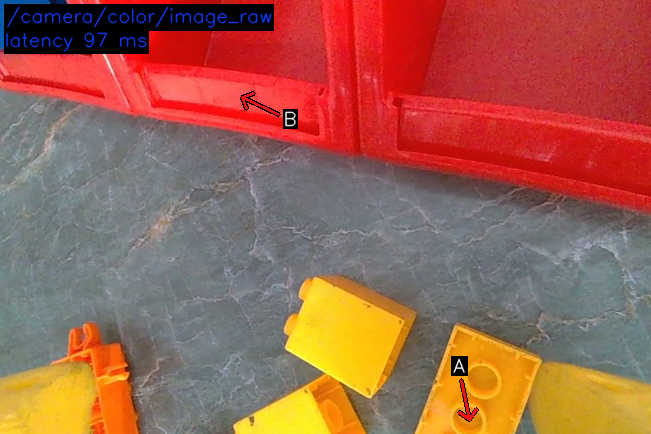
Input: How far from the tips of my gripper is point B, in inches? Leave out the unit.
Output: 5.0
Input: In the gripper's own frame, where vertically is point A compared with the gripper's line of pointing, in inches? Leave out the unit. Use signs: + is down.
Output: 2.6
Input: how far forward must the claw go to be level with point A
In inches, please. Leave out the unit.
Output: 1.8
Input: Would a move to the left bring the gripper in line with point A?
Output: no
